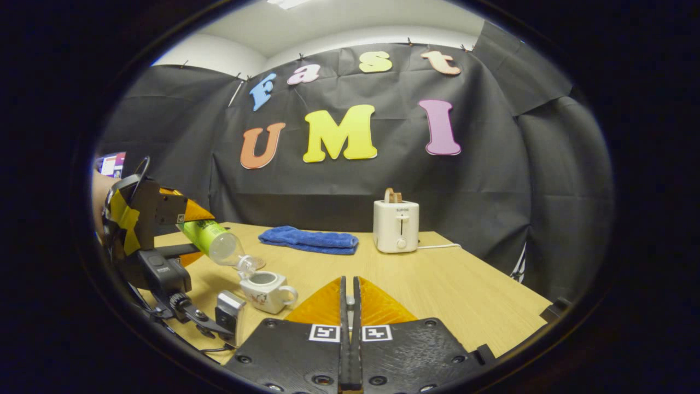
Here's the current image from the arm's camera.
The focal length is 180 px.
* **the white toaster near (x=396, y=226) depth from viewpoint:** 48.1 centimetres
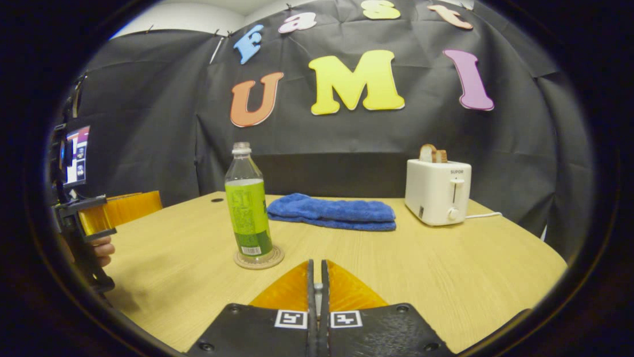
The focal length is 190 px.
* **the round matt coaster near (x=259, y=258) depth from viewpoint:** 25.8 centimetres
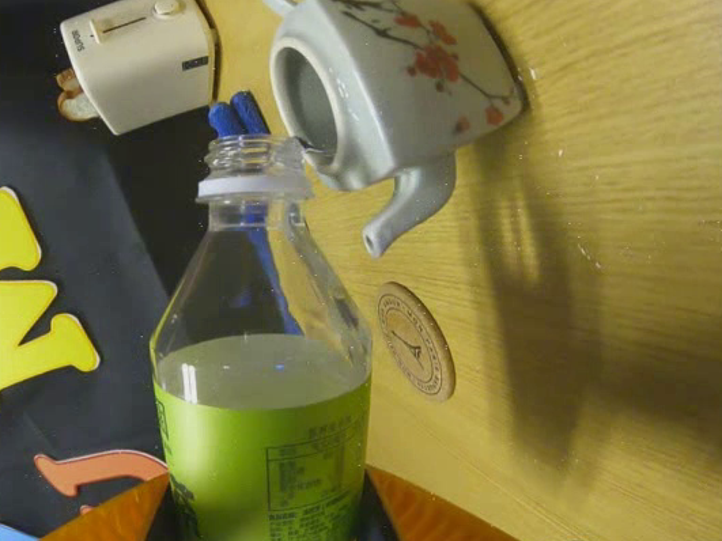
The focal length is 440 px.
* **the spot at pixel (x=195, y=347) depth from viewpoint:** 9.0 centimetres
